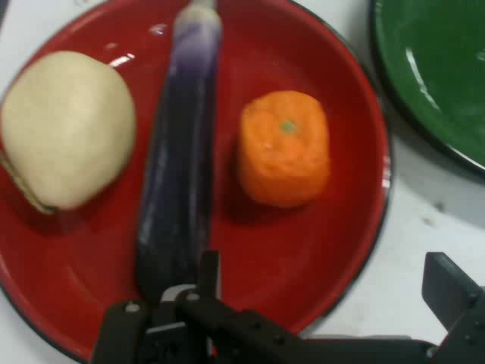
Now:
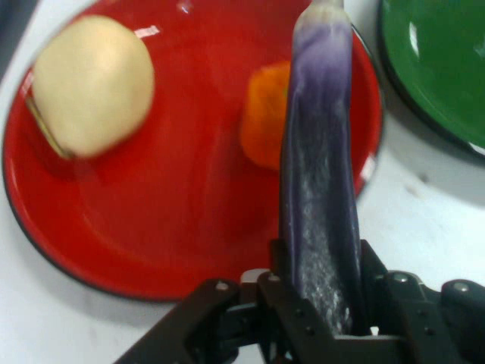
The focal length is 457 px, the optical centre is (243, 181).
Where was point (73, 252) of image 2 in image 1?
[66, 321]
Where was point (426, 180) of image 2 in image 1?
[442, 208]
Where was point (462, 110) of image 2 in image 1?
[474, 128]
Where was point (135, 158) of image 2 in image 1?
[125, 204]
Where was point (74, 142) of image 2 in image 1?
[57, 200]
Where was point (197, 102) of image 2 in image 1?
hidden
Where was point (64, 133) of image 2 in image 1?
[44, 191]
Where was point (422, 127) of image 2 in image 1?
[432, 149]
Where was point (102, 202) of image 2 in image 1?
[94, 257]
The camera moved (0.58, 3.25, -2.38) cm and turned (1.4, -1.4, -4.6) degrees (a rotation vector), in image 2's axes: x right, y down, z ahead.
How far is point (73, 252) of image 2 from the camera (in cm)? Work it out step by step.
Same point in image 1: (66, 321)
Lens distortion: small
Without the rotation = (66, 321) rotated by (-1.4, 1.4, 4.6) degrees = (66, 318)
Parallax in y = 318 - 252 = 66 px
Pixels from centre = 318 - 181 = 137 px
Depth = (focal length * move down - pixels from centre * move ahead) / parallax = (457 * 3.25 - 137 * (-2.38)) / 66 = (1485.25 - (-326.06)) / 66 = 1811.31 / 66 = 27.4 cm
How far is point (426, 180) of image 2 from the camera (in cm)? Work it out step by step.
Same point in image 1: (442, 208)
Lens distortion: small
Without the rotation = (442, 208) rotated by (-1.4, 1.4, 4.6) degrees = (453, 236)
Parallax in y = 236 - 180 = 56 px
Pixels from centre = 236 - 181 = 55 px
Depth = (focal length * move down - pixels from centre * move ahead) / parallax = (457 * 3.25 - 55 * (-2.38)) / 56 = (1485.25 - (-130.9)) / 56 = 1616.15 / 56 = 28.9 cm
